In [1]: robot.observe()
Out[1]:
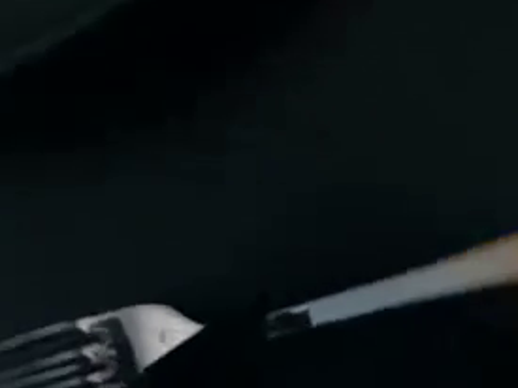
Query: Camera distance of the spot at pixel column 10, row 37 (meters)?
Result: Approx. 0.140 m.
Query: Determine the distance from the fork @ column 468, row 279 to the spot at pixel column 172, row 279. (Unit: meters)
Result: Approx. 0.061 m.
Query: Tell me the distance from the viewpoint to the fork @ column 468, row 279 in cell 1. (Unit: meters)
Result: Approx. 0.119 m.
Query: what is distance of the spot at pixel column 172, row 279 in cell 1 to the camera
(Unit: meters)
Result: Approx. 0.131 m.
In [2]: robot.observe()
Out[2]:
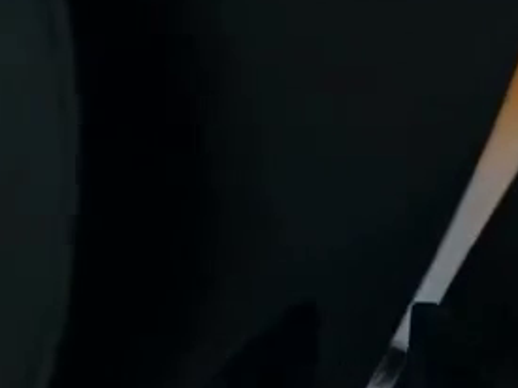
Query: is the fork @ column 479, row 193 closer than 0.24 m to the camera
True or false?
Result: True.
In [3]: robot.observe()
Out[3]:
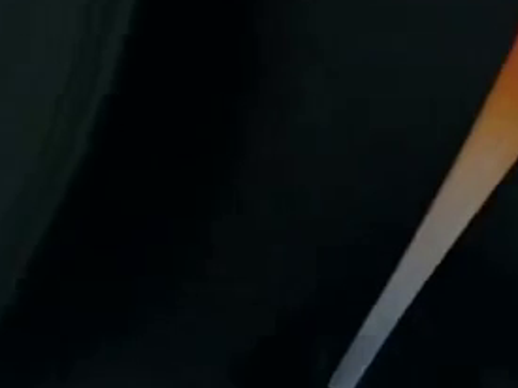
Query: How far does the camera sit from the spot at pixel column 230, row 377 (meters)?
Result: Approx. 0.106 m.
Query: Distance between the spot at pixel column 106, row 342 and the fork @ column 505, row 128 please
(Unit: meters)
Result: Approx. 0.079 m.
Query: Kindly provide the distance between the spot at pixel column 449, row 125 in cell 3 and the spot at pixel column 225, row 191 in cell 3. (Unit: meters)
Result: Approx. 0.040 m.
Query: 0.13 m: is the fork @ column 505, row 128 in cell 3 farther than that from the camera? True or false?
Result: False.
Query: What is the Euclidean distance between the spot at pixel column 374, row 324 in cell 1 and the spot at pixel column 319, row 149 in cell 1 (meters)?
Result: Approx. 0.038 m.
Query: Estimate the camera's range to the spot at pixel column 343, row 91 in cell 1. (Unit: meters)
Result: Approx. 0.128 m.
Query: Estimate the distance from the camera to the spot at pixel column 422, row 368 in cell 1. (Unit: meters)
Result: Approx. 0.119 m.
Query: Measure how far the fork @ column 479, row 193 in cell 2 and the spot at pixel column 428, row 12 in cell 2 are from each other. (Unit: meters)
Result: Approx. 0.039 m.
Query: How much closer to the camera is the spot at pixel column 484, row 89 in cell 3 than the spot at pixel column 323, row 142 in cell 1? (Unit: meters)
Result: 0.031 m.
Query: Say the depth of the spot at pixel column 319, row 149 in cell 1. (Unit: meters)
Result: Approx. 0.127 m.
